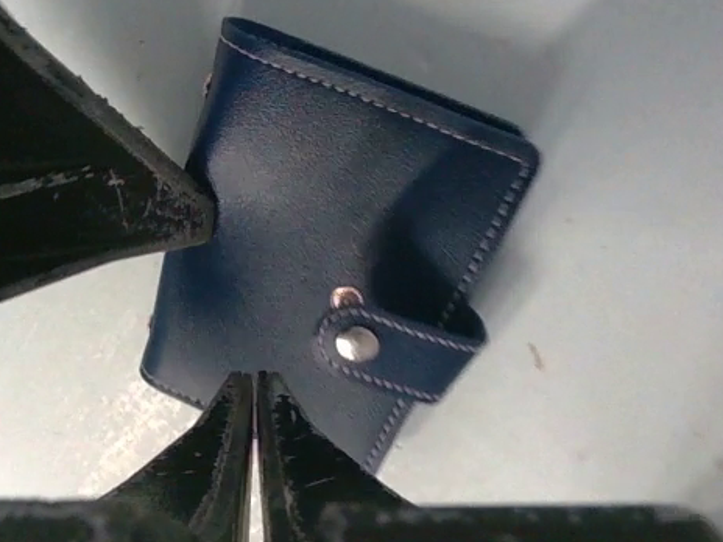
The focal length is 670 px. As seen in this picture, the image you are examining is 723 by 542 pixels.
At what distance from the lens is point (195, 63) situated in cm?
16.7

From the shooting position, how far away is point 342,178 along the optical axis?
0.526ft

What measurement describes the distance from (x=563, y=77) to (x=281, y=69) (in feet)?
0.20

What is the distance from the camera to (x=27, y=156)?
0.13 meters

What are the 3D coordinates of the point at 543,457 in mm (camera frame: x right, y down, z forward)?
(47, 49, 183)

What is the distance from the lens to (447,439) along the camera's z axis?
18.9 centimetres

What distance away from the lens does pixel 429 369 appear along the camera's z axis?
0.17m

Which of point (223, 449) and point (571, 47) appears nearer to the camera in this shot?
point (223, 449)

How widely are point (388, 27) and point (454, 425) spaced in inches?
4.09

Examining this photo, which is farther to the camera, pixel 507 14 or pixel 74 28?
pixel 74 28

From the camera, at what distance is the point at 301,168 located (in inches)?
6.34

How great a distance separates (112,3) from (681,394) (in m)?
0.17

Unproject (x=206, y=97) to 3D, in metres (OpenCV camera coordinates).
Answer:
(-0.038, -0.042, 0.160)

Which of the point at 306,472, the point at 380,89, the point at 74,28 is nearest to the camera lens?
the point at 306,472

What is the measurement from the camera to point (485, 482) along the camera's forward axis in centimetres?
19.1

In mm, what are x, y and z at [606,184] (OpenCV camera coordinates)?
(51, -18, 154)

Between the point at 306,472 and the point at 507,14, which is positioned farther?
the point at 507,14

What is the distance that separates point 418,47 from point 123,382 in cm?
14.1

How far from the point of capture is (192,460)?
0.09 meters

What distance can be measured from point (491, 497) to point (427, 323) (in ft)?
0.20

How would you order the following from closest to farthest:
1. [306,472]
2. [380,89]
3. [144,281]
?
1. [306,472]
2. [380,89]
3. [144,281]

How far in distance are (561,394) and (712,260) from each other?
0.151 feet

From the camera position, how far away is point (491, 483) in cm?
19.1
